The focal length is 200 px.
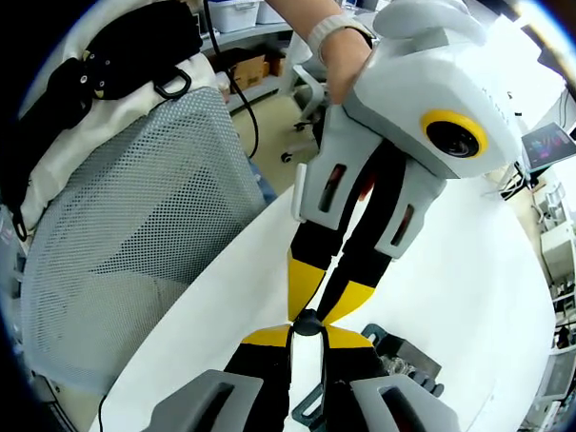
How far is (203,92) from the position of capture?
0.144 meters

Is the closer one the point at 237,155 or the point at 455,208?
the point at 237,155

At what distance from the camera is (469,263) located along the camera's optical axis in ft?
0.783

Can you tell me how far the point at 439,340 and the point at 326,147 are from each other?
0.299 meters

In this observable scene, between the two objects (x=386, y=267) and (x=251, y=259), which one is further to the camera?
(x=251, y=259)

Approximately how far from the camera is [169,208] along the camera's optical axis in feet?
0.626

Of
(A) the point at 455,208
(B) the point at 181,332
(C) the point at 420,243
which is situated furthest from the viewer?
(A) the point at 455,208

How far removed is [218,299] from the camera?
20.2 cm

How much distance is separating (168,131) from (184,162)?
3.7 cm

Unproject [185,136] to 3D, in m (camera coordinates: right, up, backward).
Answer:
(-0.096, 0.075, -0.160)

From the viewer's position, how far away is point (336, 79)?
0.326ft

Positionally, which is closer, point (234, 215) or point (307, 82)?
point (234, 215)

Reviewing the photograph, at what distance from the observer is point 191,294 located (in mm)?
202

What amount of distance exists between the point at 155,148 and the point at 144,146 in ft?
0.040

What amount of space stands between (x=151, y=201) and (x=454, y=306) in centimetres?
42.3

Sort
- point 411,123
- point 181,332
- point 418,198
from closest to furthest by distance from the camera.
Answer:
point 411,123 < point 418,198 < point 181,332

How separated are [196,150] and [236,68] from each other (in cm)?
139.0

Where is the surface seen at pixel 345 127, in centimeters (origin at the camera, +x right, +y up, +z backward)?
(2.8, 4.6, -9.2)

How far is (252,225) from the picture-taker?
0.243 metres

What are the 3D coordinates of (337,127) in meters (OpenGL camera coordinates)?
(0.024, 0.045, -0.093)

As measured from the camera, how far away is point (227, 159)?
0.657 ft

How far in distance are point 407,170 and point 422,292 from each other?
0.687 feet

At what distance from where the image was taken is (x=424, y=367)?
13.5 centimetres
